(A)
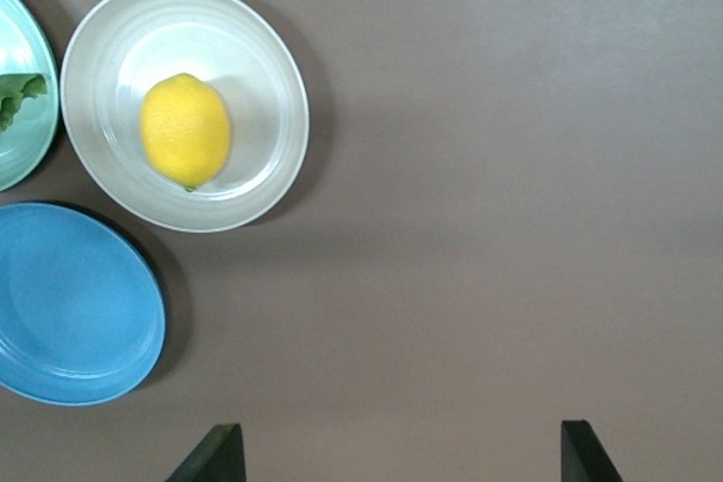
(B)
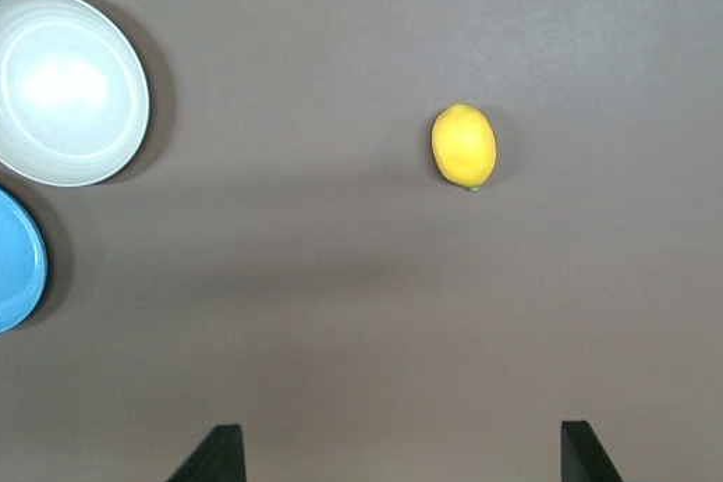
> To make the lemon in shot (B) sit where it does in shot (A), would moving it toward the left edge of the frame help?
Yes.
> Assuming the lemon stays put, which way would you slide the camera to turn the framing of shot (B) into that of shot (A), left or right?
Right.
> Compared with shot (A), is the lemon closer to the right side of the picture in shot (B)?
Yes.
